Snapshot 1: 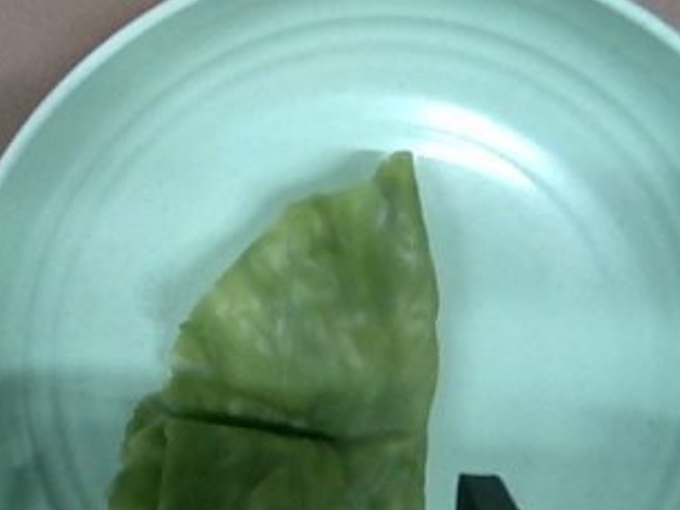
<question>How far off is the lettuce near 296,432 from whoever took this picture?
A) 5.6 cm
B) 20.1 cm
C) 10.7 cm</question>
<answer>B) 20.1 cm</answer>
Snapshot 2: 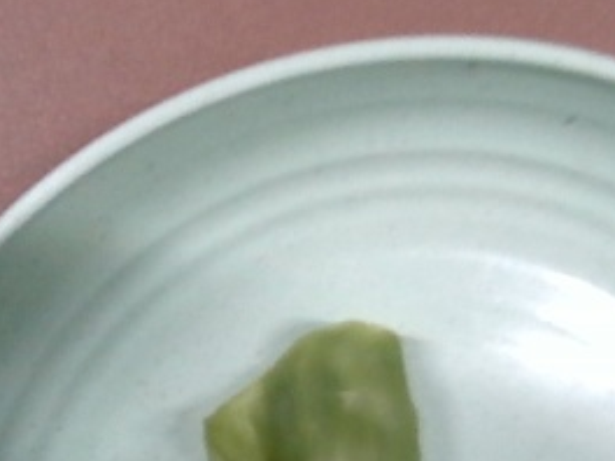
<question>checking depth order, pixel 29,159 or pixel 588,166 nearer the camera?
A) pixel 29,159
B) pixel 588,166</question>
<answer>B) pixel 588,166</answer>
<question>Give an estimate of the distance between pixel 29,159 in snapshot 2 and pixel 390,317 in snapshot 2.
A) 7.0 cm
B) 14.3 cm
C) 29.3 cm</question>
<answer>A) 7.0 cm</answer>
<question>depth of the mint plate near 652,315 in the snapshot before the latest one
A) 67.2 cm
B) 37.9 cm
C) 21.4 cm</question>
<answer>C) 21.4 cm</answer>
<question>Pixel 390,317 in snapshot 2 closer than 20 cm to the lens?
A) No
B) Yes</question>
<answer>B) Yes</answer>
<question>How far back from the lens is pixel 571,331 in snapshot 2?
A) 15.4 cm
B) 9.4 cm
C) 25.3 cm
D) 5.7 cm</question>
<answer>A) 15.4 cm</answer>
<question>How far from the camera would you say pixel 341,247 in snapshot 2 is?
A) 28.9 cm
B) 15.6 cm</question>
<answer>B) 15.6 cm</answer>
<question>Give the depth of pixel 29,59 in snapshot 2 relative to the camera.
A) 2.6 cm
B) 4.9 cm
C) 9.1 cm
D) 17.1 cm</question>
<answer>D) 17.1 cm</answer>
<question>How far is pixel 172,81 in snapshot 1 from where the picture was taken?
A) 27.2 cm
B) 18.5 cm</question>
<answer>B) 18.5 cm</answer>
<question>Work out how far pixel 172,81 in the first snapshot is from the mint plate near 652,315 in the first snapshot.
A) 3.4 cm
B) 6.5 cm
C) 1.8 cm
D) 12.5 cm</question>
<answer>D) 12.5 cm</answer>
